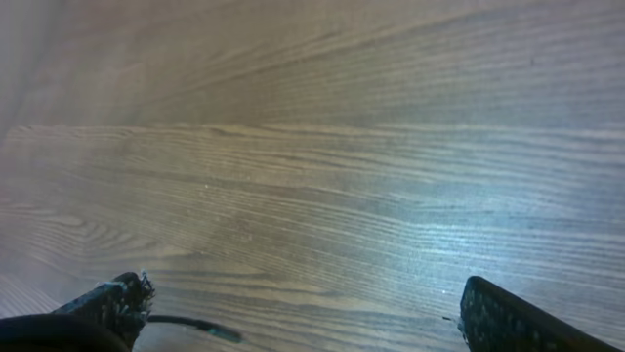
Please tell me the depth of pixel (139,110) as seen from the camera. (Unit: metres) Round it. approximately 0.52 m
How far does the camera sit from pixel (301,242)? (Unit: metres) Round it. approximately 0.31 m
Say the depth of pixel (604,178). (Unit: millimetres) approximately 221 mm
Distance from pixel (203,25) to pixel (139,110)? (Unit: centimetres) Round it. approximately 17 cm
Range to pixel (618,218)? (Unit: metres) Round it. approximately 0.21 m
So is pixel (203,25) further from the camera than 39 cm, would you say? yes
